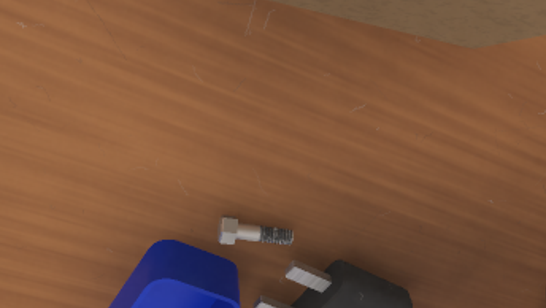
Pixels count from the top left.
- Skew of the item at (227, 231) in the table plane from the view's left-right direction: 15°
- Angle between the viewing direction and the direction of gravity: 35°
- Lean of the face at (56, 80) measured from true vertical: 90°
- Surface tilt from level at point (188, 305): 0°
